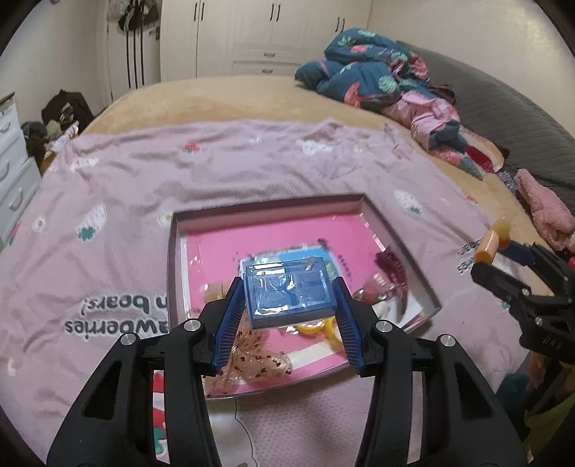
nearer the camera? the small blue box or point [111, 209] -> The small blue box.
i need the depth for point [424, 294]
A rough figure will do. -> Roughly 0.25 metres.
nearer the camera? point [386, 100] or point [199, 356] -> Point [199, 356].
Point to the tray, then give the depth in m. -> [266, 209], 0.32 metres
